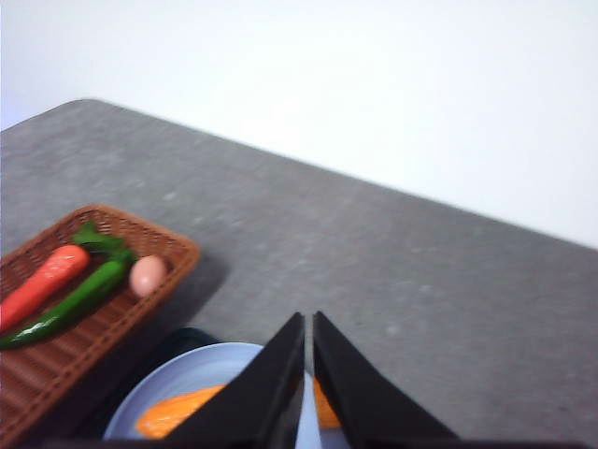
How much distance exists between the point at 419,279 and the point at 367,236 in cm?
10.4

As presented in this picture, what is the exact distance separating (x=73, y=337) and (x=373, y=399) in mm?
478

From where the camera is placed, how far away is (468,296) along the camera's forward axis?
543 millimetres

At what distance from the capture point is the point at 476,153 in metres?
0.627

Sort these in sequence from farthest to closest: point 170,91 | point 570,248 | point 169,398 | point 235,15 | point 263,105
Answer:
point 170,91
point 263,105
point 235,15
point 570,248
point 169,398

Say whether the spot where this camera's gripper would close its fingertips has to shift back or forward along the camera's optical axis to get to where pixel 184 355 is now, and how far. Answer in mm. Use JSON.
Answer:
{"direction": "forward", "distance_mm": 306}

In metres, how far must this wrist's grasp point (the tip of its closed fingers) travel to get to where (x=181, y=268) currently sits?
0.389

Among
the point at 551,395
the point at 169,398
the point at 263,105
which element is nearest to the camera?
the point at 169,398

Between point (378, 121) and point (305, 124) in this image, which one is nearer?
point (378, 121)

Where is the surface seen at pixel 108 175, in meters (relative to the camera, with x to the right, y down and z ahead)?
(-0.339, -0.082, 0.727)

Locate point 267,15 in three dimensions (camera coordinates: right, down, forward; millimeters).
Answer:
(-60, -322, 655)

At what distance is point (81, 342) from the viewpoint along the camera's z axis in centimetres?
45.6

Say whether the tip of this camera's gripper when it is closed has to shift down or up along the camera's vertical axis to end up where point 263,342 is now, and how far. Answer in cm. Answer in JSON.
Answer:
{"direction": "down", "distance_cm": 10.7}

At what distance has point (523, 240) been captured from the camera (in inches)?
24.80

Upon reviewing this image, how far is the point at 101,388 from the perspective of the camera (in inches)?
17.05

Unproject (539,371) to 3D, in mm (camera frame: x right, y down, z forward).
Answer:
(255, 163, 463)

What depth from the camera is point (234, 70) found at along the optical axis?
74.5 cm

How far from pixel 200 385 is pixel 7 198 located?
0.482 meters

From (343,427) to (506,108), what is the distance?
1.939ft

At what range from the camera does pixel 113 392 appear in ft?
1.394

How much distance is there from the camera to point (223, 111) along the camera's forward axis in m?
0.808

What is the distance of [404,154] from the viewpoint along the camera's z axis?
68.5 cm

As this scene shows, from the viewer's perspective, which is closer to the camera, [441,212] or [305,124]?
[441,212]

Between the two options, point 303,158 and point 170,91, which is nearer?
point 303,158

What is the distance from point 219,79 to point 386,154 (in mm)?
335

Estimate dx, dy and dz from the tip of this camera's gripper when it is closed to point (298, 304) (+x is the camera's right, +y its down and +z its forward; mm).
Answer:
(-11, 72, 402)

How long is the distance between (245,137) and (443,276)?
46.1 cm
